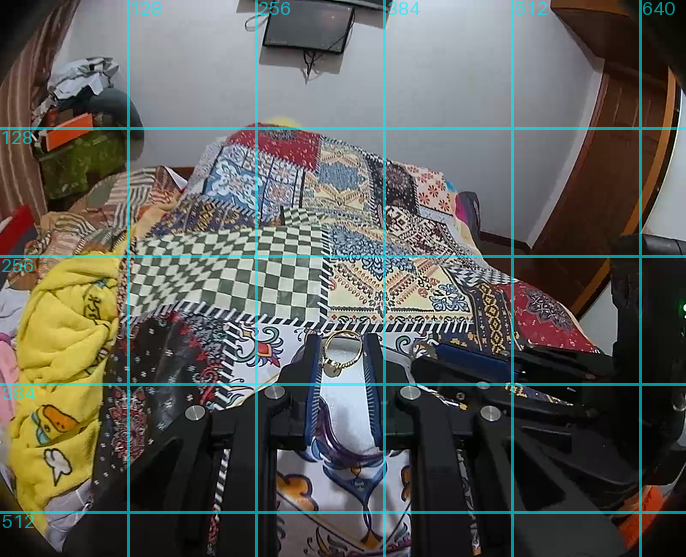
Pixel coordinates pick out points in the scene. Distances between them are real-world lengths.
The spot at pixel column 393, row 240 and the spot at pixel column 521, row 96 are 1.67 m apart.
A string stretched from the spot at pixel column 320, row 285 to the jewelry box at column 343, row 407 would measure 0.13 m.
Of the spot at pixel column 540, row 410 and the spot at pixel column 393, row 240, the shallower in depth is the spot at pixel column 540, row 410.
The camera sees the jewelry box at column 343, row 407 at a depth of 0.17 m.
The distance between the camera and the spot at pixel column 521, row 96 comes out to 1.10 m.
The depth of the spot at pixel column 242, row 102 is 1.09 m.
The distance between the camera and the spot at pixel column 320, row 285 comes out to 0.27 m.
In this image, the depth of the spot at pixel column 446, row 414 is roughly 0.07 m.
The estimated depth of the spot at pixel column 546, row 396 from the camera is 0.21 m.
